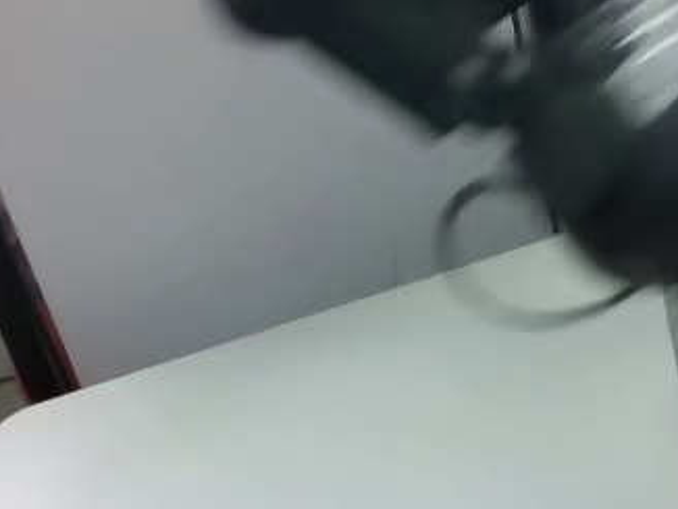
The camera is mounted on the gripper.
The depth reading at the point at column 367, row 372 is 29.3 inches.
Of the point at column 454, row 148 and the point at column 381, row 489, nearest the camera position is the point at column 381, row 489.
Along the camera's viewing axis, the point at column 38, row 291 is 37.9 inches out.
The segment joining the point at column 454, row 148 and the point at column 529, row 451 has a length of 15.0 inches.
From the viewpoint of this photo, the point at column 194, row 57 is 35.6 inches away.
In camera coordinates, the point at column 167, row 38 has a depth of 35.3 inches.
